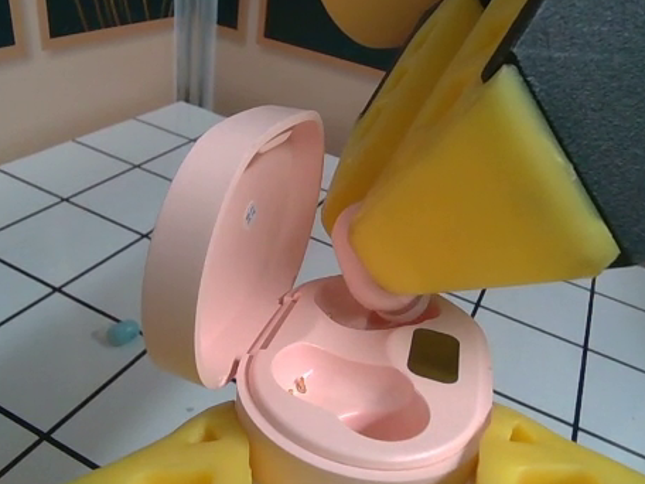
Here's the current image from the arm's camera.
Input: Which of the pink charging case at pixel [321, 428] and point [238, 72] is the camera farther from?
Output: point [238, 72]
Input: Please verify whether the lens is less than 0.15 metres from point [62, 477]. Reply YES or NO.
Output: NO.
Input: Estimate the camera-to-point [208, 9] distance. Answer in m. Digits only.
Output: 0.786
